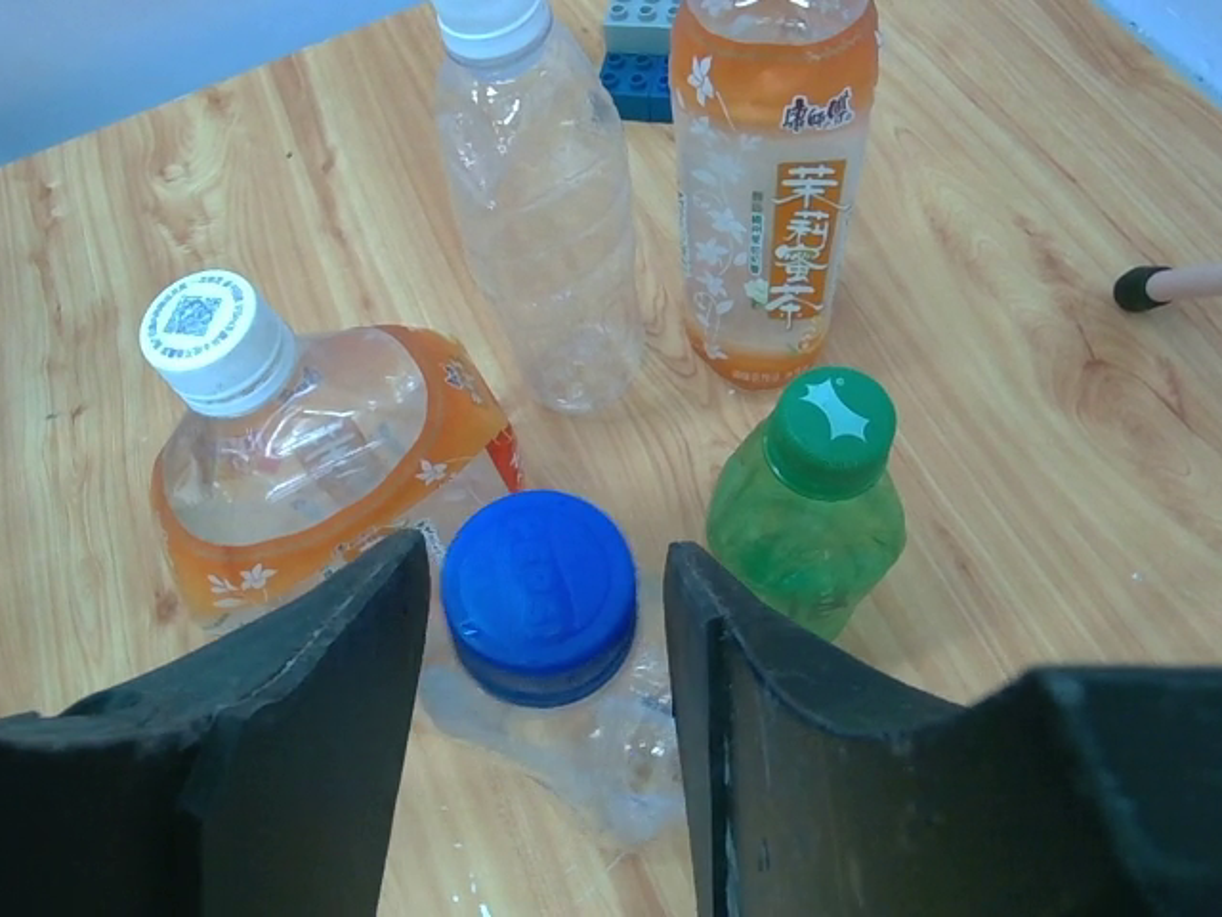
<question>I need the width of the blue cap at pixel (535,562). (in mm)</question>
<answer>27 mm.</answer>
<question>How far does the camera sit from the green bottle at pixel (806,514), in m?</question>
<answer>0.222 m.</answer>
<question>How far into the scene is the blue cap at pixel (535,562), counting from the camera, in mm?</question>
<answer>119 mm.</answer>
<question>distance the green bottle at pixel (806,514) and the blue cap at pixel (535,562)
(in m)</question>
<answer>0.124 m.</answer>
